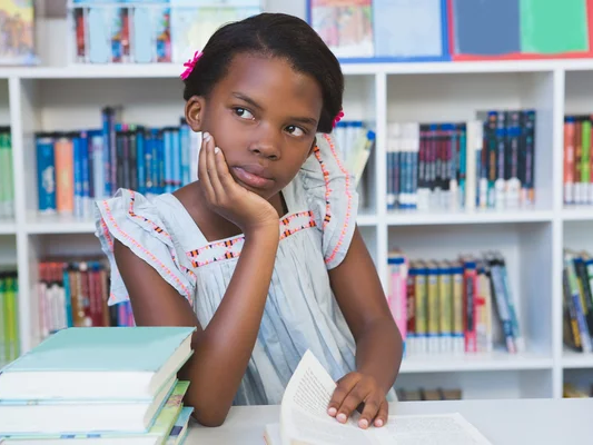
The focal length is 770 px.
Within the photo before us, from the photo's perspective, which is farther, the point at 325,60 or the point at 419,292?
the point at 419,292

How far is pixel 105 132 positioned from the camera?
7.44ft

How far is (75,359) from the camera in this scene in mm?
717

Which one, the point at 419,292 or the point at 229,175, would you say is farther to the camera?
the point at 419,292

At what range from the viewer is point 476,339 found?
7.75 ft

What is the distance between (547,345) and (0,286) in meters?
1.63

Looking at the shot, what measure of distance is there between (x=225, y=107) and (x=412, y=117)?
1.47 meters

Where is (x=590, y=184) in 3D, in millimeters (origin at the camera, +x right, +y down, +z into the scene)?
(896, -117, 2330)

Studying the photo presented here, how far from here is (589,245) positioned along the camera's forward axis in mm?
2536

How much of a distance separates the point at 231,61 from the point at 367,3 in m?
1.20

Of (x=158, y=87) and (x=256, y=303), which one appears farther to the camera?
(x=158, y=87)

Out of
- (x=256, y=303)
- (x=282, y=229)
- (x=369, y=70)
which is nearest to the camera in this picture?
(x=256, y=303)

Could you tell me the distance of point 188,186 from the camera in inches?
49.6

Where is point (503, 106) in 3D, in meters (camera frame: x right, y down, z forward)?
(0.67, -0.38, 2.48)

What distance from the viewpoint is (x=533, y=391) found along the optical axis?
241 cm

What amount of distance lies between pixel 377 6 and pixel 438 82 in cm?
38

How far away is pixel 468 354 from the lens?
234 cm

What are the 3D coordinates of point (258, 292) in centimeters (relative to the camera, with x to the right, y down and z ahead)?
(-5, 9, 99)

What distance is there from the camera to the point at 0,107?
2.41 meters

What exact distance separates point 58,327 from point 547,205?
4.85ft

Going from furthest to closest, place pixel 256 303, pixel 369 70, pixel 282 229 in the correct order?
pixel 369 70 > pixel 282 229 > pixel 256 303

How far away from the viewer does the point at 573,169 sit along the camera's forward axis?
7.60 feet

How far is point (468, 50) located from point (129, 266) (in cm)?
143
